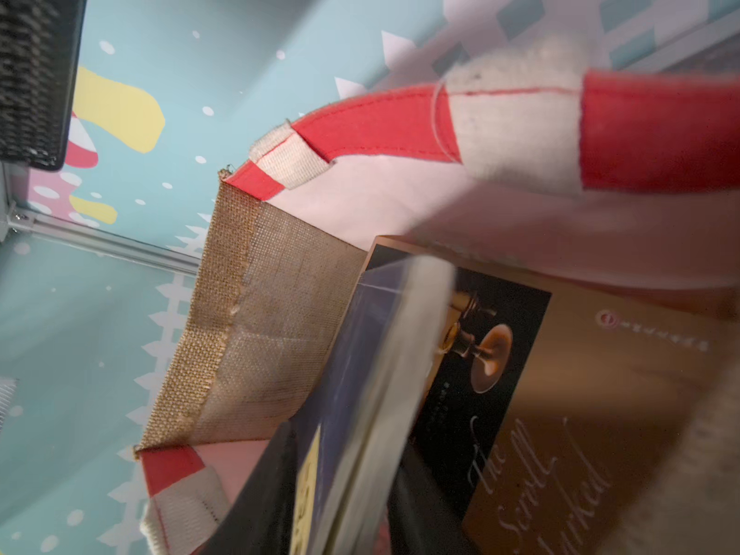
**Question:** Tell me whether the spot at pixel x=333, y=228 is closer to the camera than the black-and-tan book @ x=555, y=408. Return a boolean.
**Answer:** false

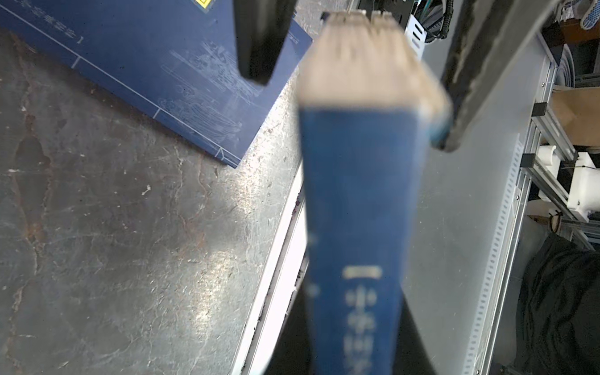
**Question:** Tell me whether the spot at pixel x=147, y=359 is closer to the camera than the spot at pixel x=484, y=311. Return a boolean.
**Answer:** true

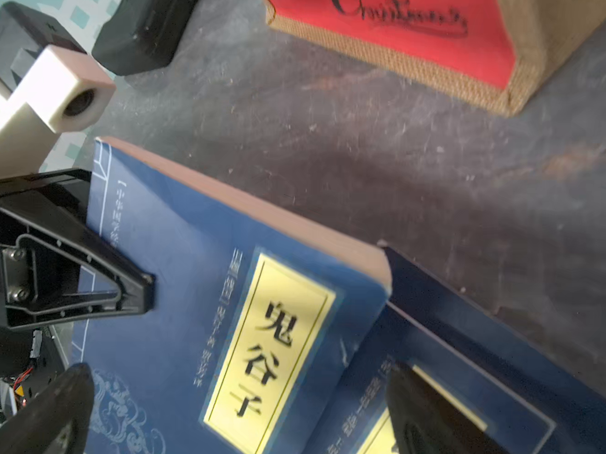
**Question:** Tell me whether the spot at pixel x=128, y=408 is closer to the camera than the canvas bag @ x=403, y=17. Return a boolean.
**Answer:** true

